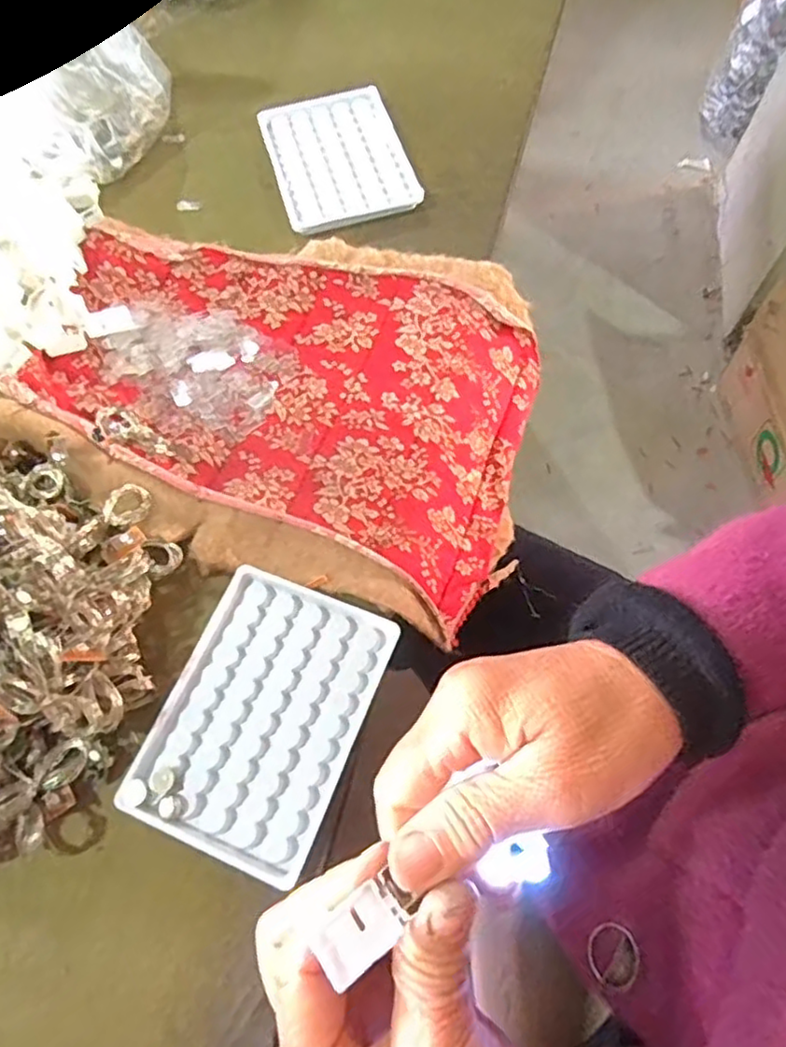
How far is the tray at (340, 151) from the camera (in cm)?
49.2
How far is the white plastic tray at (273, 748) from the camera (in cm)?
32.6
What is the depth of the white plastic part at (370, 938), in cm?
21.5
